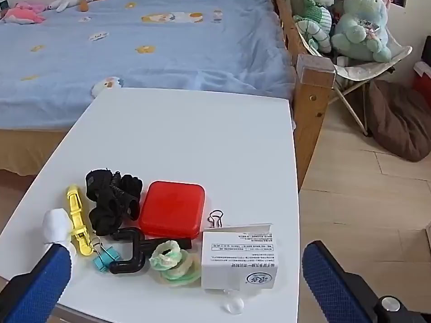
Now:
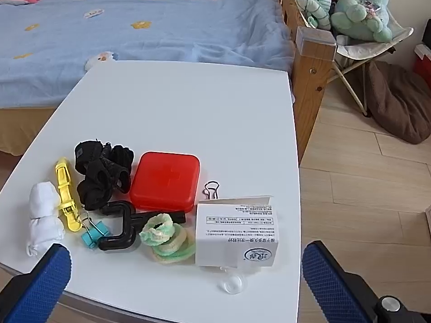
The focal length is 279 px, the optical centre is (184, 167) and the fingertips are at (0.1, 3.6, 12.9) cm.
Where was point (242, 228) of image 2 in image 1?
[244, 254]
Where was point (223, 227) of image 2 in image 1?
[226, 253]
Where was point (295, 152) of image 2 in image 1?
[295, 179]
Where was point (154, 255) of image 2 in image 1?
[162, 279]
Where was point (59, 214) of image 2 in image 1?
[72, 239]
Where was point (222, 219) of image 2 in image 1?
[226, 246]
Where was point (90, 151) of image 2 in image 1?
[100, 179]
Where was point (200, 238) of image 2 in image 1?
[206, 263]
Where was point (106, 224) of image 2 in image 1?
[117, 249]
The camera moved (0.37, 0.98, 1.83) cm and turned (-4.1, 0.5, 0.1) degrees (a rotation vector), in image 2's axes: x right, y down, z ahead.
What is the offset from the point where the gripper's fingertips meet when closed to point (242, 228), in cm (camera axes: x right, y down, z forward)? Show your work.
Match in image 1: (244, 254)
Lens distortion: small
Without the rotation = (244, 254) rotated by (4.1, -0.5, -0.1) degrees = (240, 232)
Disparity in y = 232 - 228 = 4 px, too small to triangulate
Estimated depth: about 20.6 cm
Right of the camera: about 4.4 cm
Down from the camera: about 4.6 cm
Offset = (right, down, depth) - fingertips = (4.4, 4.6, 20.6) - (0.1, 3.6, 12.9) = (4.3, 1.0, 7.7) cm
Would the fingertips close on that exact spot? no
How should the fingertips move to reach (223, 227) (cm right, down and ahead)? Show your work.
Match in image 1: (226, 253)
Lens distortion: small
Without the rotation = (226, 253) rotated by (4.1, -0.5, -0.1) degrees = (223, 231)
Disparity in y = 231 - 227 = 4 px, too small to triangulate
Estimated depth: about 20.8 cm
Right of the camera = (x - centre x) * depth / focal length = (223 - 184) * 20.8 / 279 = 2.9 cm
Down from the camera = (y - centre y) * depth / focal length = (227 - 167) * 20.8 / 279 = 4.5 cm
Offset = (right, down, depth) - fingertips = (2.9, 4.5, 20.8) - (0.1, 3.6, 12.9) = (2.8, 0.9, 7.9) cm
Would the fingertips close on that exact spot? no
